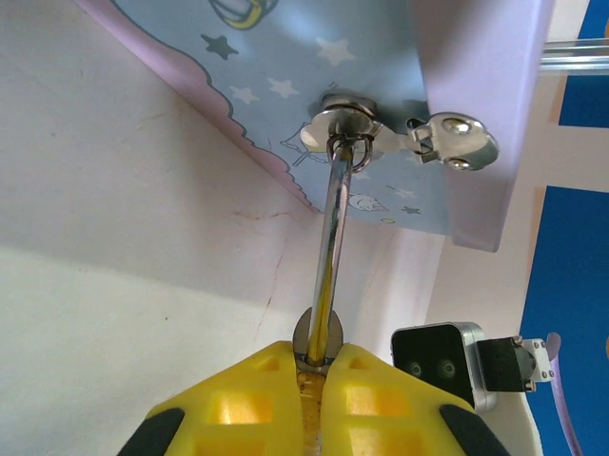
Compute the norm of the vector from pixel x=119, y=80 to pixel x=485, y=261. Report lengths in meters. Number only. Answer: 0.631
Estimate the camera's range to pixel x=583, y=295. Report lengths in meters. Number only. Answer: 0.543
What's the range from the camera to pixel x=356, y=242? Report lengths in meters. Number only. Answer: 0.225
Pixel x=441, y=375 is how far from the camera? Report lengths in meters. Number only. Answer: 0.180
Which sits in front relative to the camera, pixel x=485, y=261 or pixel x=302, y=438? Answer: pixel x=302, y=438
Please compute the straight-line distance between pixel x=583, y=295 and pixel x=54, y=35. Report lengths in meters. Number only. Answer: 0.671
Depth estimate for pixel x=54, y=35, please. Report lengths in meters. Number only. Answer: 0.066
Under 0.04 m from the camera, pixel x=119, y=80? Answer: Nope
